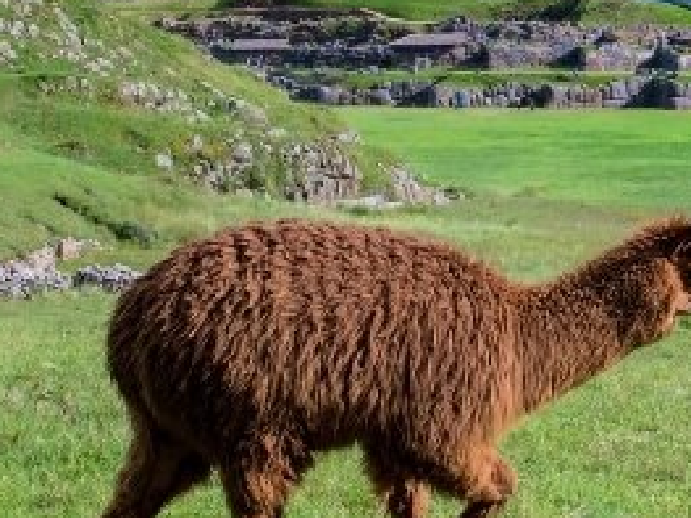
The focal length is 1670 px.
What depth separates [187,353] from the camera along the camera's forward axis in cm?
904

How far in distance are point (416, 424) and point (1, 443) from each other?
5.58 m

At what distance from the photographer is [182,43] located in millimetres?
74854

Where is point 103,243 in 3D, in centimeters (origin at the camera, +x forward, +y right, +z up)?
(4156, -574, 40)

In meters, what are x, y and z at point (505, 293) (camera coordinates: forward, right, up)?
(10.04, 0.96, -0.21)

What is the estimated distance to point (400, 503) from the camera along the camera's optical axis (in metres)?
9.39

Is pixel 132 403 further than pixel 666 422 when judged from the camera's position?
No

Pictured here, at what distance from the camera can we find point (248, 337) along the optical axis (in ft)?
29.6

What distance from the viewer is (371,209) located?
180 feet

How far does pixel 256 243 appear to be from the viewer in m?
9.57

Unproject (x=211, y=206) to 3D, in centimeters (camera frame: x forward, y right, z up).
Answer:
(4773, -368, 148)

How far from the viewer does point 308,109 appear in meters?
68.2

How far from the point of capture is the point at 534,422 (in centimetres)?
1580

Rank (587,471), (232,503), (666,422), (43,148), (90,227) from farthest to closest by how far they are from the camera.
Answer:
1. (43,148)
2. (90,227)
3. (666,422)
4. (587,471)
5. (232,503)

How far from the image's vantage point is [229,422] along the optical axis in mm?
9035

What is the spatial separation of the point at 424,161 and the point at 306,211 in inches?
1129

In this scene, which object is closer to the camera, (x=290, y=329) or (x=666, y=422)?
(x=290, y=329)

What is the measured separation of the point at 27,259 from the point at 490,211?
20.6m

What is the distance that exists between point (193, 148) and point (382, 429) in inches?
1810

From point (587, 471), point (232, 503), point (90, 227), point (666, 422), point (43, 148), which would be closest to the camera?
point (232, 503)

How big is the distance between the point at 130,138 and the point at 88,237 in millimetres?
12587

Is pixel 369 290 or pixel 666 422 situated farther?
pixel 666 422

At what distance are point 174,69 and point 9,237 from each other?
90.7 ft
